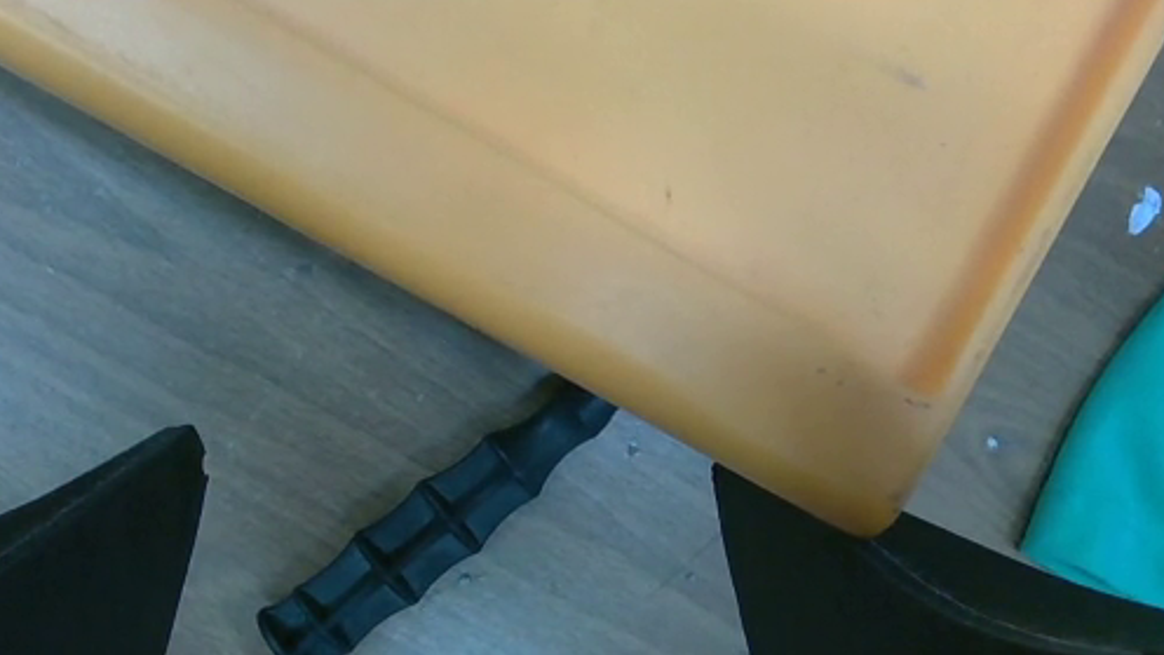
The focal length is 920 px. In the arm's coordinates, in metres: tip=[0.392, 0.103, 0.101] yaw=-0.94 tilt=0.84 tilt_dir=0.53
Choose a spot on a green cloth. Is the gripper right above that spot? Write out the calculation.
Green cloth: pixel (1134, 520)
Going straight down, the gripper lands at: (433, 393)
Error right in the image ≈ 0.187 m
Error up in the image ≈ -0.039 m
Image right, in the arm's axes = (cos(yaw), sin(yaw)) = (cos(-0.94), sin(-0.94)) = (0.590, -0.808)
Image up, in the arm's axes = (-sin(yaw), cos(yaw)) = (0.808, 0.590)
Move = error right * image right + error up * image up = 0.187 * (0.590, -0.808) + (-0.039) * (0.808, 0.590) = (0.079, -0.174) m
Goal = tip + move = (0.392, 0.103) + (0.079, -0.174) = (0.471, -0.071) m
Length of the move = sqrt(0.079^2 + (-0.174)^2) = 0.191 m
Lined up (within 0.02 m)? 0.191 >= 0.02, so no
